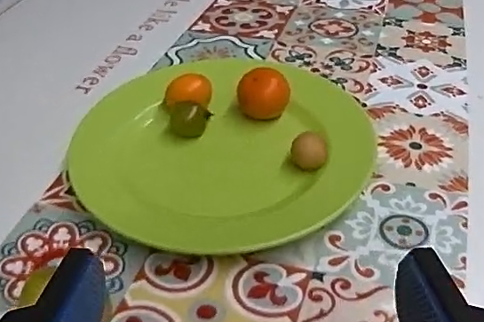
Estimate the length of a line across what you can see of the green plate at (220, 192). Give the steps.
True span ≈ 21.4 cm
Edge pixels: (67, 156), (375, 156)
Span in pixels = 375 − 67 = 308 px
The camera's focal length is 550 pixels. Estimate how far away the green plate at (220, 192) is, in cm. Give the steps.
Depth = focal length × true span ÷ span in pixels = 550 × 21.4 ÷ 308 = 38.2 cm
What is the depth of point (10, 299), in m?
0.293
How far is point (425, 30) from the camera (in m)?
0.565
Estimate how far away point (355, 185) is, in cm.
34.2
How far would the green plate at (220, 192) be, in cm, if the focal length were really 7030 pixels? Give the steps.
Depth = focal length × true span ÷ span in pixels = 7030 × 21.4 ÷ 308 = 488.4 cm
